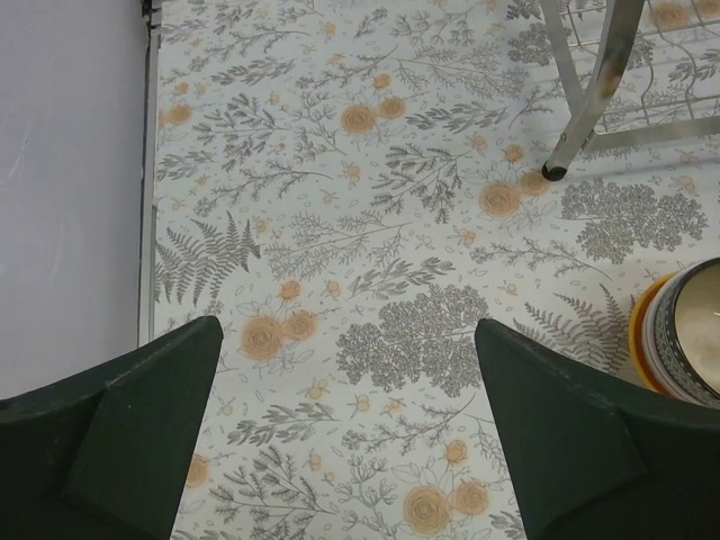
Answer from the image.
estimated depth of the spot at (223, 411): 0.433 metres
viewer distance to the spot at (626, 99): 0.461 metres
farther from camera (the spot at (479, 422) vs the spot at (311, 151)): The spot at (311, 151)
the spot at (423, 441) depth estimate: 0.399 metres
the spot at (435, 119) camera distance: 0.487 metres
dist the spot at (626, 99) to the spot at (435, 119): 0.199 metres
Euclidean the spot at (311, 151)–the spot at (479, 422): 0.333 metres
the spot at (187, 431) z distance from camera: 0.123 metres
